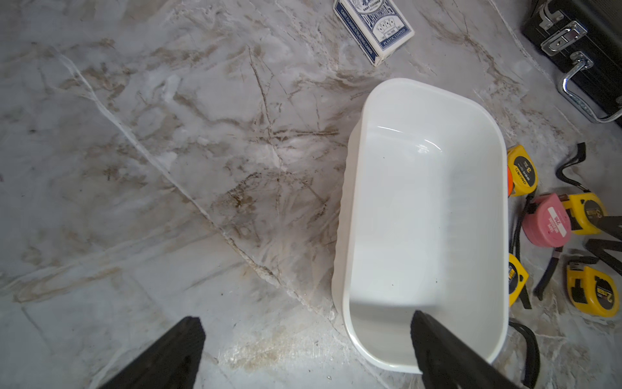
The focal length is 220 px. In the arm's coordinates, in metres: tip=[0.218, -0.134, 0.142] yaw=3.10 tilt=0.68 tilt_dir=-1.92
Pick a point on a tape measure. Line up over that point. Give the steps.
Tape measure: at (523, 172)
Spot straight below the gripper: (276, 278)
Error right in the picture ≈ 0.312 m
Error up in the picture ≈ 0.118 m
Picture right, in the arm's axes = (cos(yaw), sin(yaw)) = (cos(3.10), sin(3.10)) = (-0.999, 0.042)
Picture up, in the arm's axes = (-sin(yaw), cos(yaw)) = (-0.042, -0.999)
Move = error right × picture right + error up × picture up = 0.312 × (-0.999, 0.042) + 0.118 × (-0.042, -0.999) = (-0.317, -0.105) m
Target = tip + move = (0.218, -0.134) + (-0.317, -0.105) = (-0.099, -0.239) m
Distance to move = √((-0.317)² + (-0.105)²) = 0.334 m
Lined up to begin with (within 0.02 m)? 0.334 ≥ 0.02, so no
